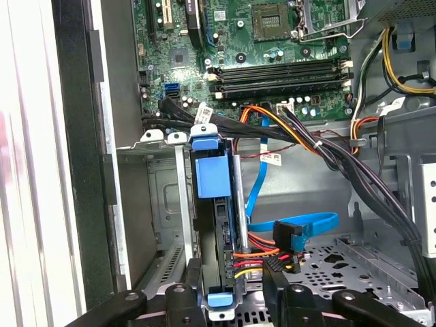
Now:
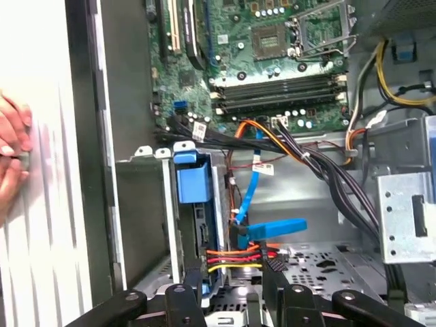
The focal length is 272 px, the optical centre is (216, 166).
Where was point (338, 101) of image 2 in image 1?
[343, 88]
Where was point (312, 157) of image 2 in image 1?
[324, 146]
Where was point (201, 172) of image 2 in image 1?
[225, 161]
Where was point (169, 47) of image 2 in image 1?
[159, 20]
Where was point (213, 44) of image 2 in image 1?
[209, 21]
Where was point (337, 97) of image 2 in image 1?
[344, 84]
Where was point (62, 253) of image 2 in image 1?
[25, 261]
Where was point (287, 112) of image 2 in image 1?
[291, 99]
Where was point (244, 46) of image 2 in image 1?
[244, 25]
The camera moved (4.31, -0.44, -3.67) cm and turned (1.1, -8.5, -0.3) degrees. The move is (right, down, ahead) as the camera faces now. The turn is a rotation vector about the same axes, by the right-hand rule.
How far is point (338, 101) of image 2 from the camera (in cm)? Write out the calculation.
Match in image 1: (343, 88)
Lens distortion: small
Without the rotation = (343, 88) rotated by (-1.1, 8.5, 0.3) degrees = (396, 88)
Shift in x = 396 - 338 = 58 px
Pixels from centre = 396 - 216 = 180 px
Depth = (focal length × move right - pixels from centre × move ahead) / shift = (272 × 4.31 - 180 × (-3.67)) / 58 = (1172.32 - (-660.6)) / 58 = 1832.92 / 58 = 31.6 cm
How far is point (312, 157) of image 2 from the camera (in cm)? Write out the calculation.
Match in image 1: (324, 146)
Lens distortion: small
Without the rotation = (324, 146) rotated by (-1.1, 8.5, 0.3) degrees = (374, 151)
Shift in x = 374 - 312 = 62 px
Pixels from centre = 374 - 216 = 158 px
Depth = (focal length × move right - pixels from centre × move ahead) / shift = (272 × 4.31 - 158 × (-3.67)) / 62 = (1172.32 - (-579.86)) / 62 = 1752.18 / 62 = 28.3 cm
